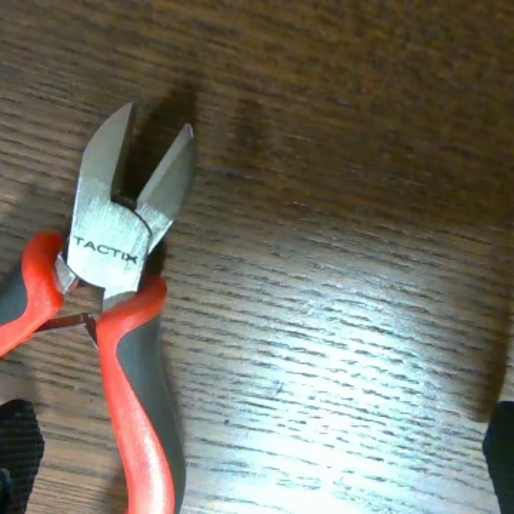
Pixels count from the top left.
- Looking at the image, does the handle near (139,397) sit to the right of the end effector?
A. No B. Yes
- A.
